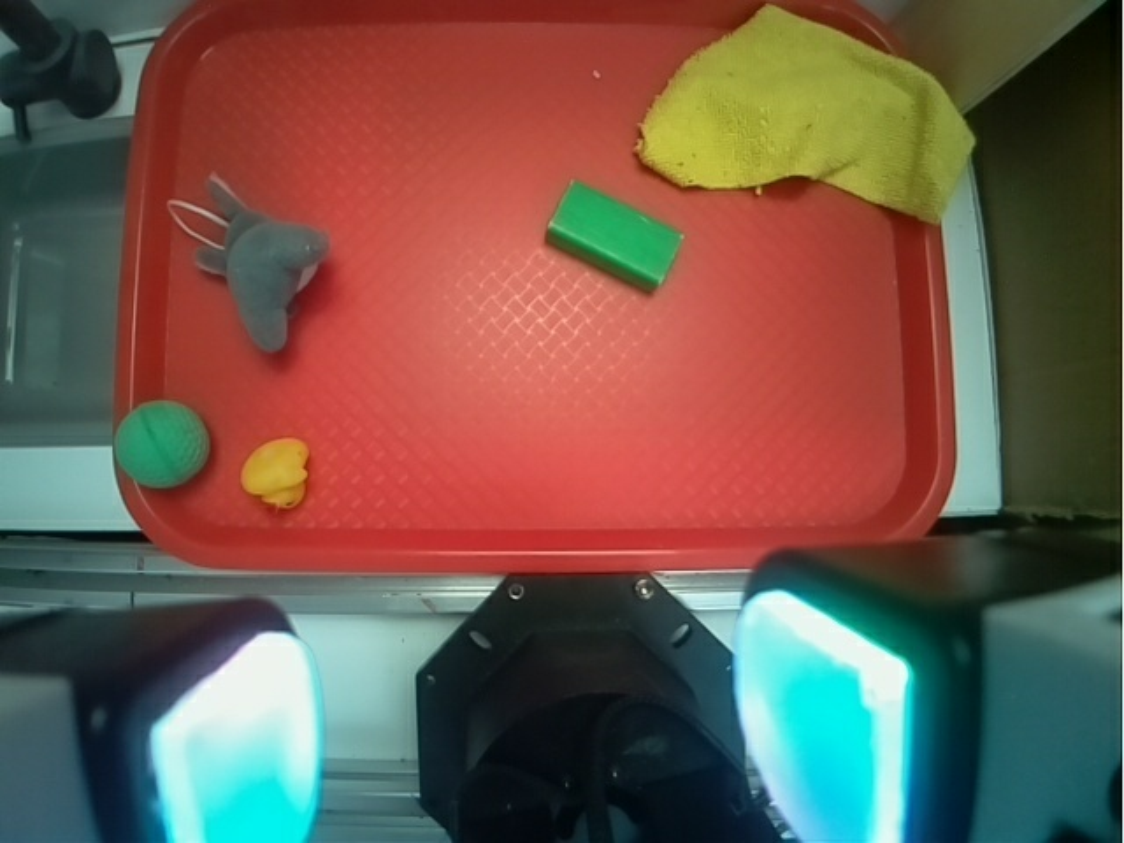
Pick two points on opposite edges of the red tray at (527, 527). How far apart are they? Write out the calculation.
Physical size ~ 41.5 cm
Opposite edges: (122, 286), (943, 286)
Size in pixels = 943 - 122 = 821 px
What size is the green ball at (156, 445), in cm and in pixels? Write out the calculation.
Physical size ~ 3.9 cm
Opposite edges: (115, 445), (209, 445)
Size in pixels = 209 - 115 = 94 px
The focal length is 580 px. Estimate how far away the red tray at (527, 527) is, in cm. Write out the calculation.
Distance = focal length * physical size / size in pixels = 580 * 41.5 / 821 = 29.3 cm
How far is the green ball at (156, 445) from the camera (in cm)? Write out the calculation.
Distance = focal length * physical size / size in pixels = 580 * 3.9 / 94 = 24.1 cm
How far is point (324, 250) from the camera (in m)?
0.241
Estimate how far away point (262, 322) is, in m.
0.250
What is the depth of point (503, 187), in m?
0.295
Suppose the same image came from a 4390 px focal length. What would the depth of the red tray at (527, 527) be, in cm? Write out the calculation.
Distance = focal length * physical size / size in pixels = 4390 * 41.5 / 821 = 221.9 cm
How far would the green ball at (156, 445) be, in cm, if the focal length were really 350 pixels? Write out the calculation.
Distance = focal length * physical size / size in pixels = 350 * 3.9 / 94 = 14.5 cm
